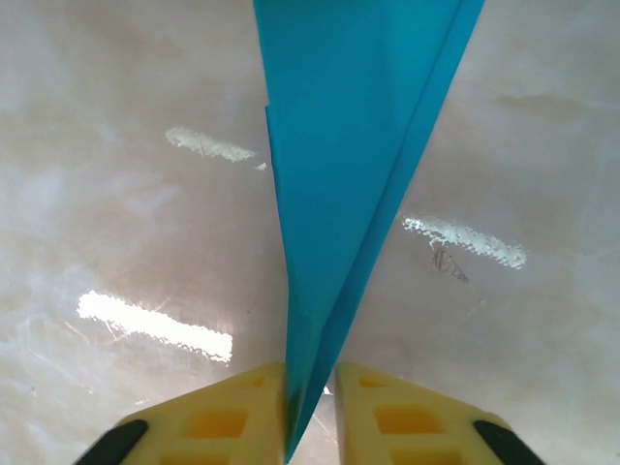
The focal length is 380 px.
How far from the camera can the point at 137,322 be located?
10.6cm

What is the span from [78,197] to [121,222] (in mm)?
13

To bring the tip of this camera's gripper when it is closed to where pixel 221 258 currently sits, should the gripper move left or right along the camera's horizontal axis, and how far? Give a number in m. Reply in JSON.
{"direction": "left", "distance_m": 0.025}

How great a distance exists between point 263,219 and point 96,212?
4.5 centimetres

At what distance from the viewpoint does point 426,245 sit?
0.10 metres

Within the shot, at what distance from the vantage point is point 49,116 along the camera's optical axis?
0.10 metres

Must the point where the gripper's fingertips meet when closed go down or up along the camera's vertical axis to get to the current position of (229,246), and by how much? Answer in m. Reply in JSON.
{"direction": "up", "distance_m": 0.033}

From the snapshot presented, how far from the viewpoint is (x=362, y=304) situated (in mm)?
105

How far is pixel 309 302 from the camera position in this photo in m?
0.10

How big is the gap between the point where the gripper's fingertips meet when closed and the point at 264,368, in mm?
15

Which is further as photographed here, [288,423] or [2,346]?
[2,346]

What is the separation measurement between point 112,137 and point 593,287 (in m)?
0.14

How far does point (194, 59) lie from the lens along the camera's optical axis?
95 millimetres

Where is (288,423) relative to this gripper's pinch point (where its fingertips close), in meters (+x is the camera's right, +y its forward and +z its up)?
(-0.006, -0.008, -0.007)

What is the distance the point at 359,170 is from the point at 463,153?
0.03 metres

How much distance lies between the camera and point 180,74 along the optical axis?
0.313ft

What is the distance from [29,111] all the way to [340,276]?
0.09 meters

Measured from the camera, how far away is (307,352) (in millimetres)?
101

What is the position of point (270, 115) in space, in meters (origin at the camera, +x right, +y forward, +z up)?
(-0.010, 0.097, 0.031)

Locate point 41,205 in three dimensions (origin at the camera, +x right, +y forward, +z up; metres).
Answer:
(-0.072, 0.101, 0.008)

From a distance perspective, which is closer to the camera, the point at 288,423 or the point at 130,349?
the point at 288,423

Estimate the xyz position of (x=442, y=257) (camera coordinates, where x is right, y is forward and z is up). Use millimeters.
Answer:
(36, 103, -6)

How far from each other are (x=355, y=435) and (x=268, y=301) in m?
0.05

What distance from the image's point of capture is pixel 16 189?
0.328 feet
